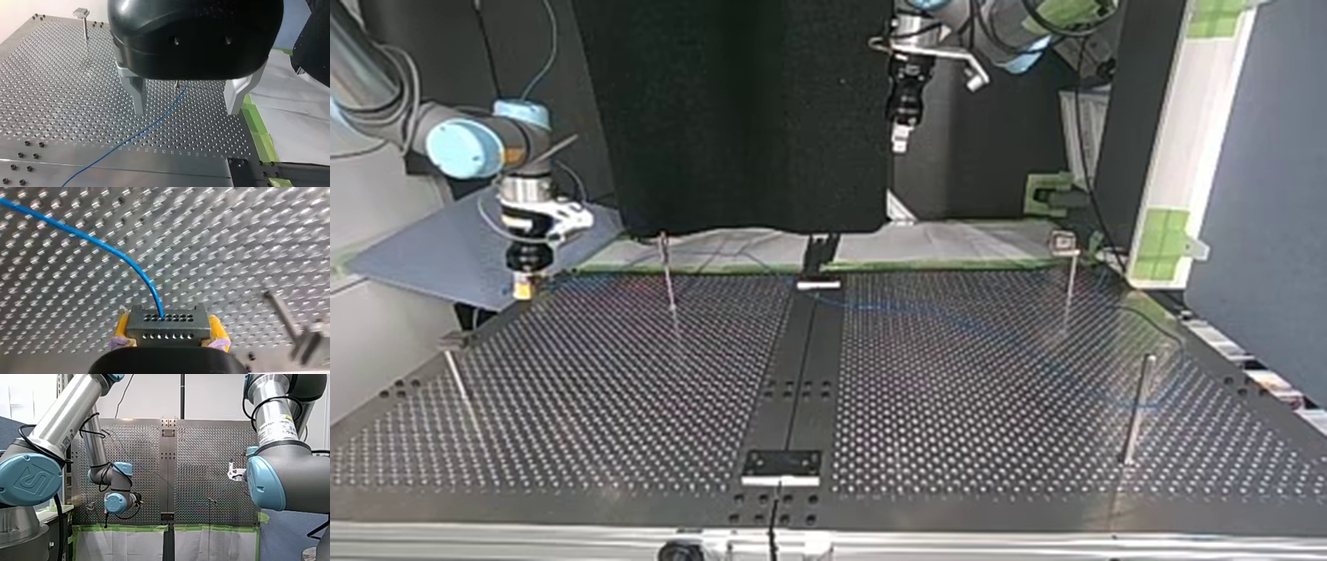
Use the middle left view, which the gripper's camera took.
What's the camera-distance offset of the surface at 306,306 beyond the grey multi-hole connector @ 167,325, in cm?
Answer: roughly 19.5 centimetres
What's the camera-distance offset of the surface at 100,323 beyond the surface at 155,320, in cm?
Answer: roughly 20.1 centimetres
What's the camera-distance offset of the surface at 156,284 beyond the surface at 251,201, in cm?
Answer: roughly 5.4 centimetres
What's the camera-distance offset of the surface at 51,365 beyond the surface at 120,308, in cm?
Answer: roughly 6.2 centimetres
Find the distance between the surface at 120,308 and the grey multi-hole connector @ 167,325. Answer in cm.
Answer: roughly 20.1 centimetres
